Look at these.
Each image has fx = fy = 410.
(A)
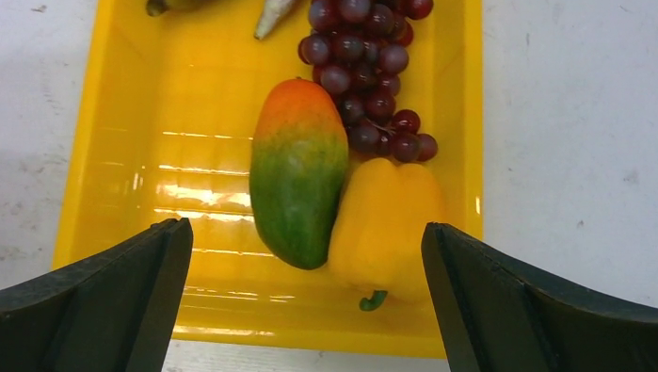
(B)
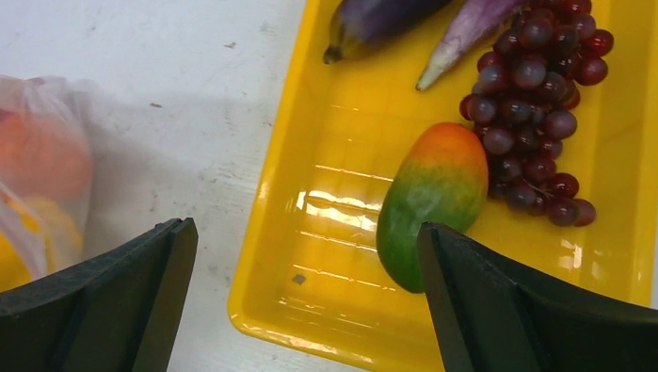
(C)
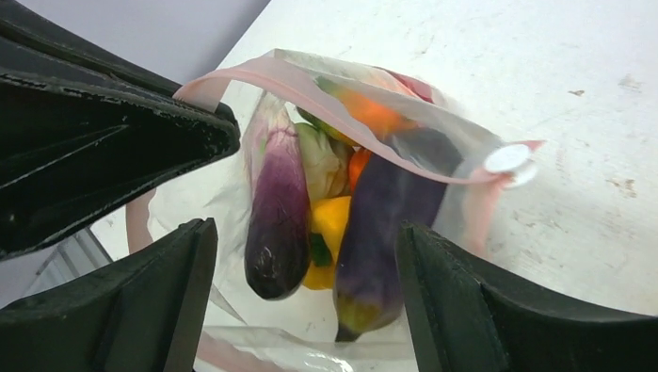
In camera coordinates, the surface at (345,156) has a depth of 33.5 cm.
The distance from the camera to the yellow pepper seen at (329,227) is 28.1 cm.
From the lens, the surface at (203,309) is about 13.3 cm away.
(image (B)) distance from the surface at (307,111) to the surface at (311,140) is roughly 2.8 cm
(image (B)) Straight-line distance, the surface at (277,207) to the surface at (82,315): 22.4 cm.
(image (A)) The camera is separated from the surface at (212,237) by 29.2 cm.
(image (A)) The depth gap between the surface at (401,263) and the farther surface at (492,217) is 7.3 cm.
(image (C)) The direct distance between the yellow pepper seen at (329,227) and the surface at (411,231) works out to 15.1 cm.
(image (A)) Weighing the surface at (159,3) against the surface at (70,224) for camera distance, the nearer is the surface at (70,224).
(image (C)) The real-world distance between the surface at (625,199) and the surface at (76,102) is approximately 36.5 cm.
